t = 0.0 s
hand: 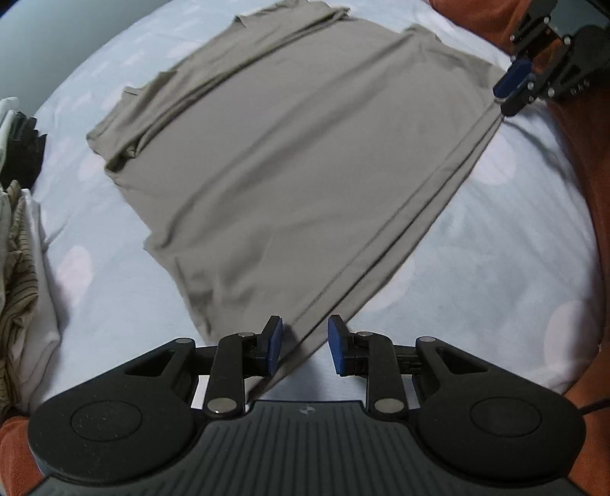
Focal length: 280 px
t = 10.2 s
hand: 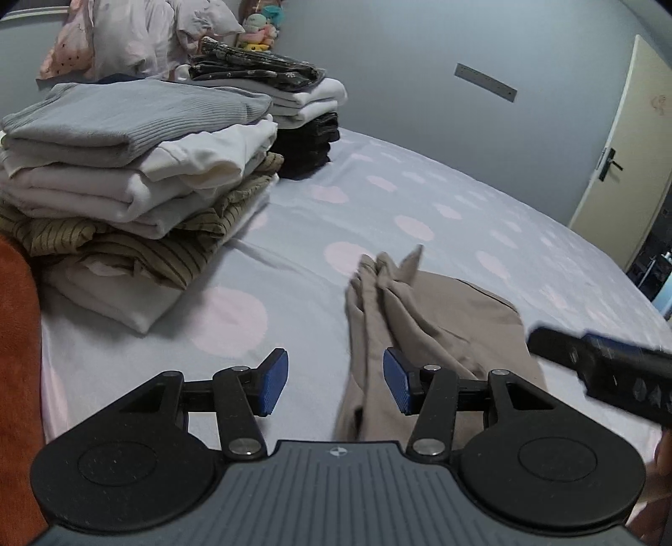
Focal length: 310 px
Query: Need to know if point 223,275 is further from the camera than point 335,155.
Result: nope
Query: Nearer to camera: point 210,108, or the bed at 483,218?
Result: Point 210,108, I think.
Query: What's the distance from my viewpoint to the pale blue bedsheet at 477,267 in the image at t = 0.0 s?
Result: Somewhere near 0.171 metres.
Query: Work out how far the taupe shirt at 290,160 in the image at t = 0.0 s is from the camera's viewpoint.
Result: Looks like 0.220 metres.
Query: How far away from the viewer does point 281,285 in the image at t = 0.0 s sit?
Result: The camera is 0.187 metres from point 281,285 in the image at t = 0.0 s.
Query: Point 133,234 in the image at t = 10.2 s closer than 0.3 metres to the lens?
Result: yep
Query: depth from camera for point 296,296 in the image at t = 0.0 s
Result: Approximately 0.183 metres.
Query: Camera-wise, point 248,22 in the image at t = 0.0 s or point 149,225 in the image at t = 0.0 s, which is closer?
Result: Point 149,225 in the image at t = 0.0 s, I think.
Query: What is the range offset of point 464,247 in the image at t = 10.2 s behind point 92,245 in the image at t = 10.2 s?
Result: 0.339 metres, approximately.
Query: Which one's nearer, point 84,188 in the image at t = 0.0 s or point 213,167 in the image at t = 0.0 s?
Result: Point 213,167 in the image at t = 0.0 s is the nearer one.
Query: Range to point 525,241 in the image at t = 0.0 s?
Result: 0.169 metres or so.
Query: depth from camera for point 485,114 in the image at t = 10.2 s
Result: 1.695 metres from the camera.
